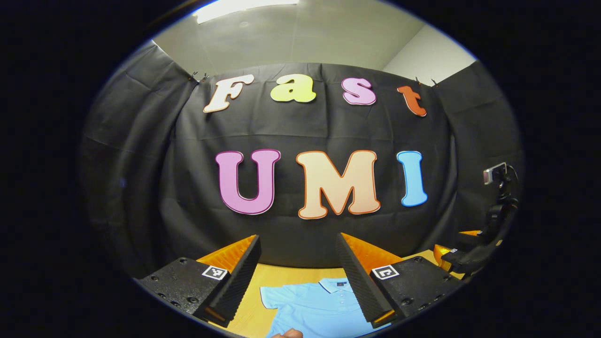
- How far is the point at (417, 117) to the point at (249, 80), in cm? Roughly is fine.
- 101 cm
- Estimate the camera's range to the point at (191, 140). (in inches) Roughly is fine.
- 25 in
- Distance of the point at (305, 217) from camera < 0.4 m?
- no
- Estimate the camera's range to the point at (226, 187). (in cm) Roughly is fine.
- 58 cm
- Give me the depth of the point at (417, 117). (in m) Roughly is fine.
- 0.57 m
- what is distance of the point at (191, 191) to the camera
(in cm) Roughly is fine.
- 59 cm
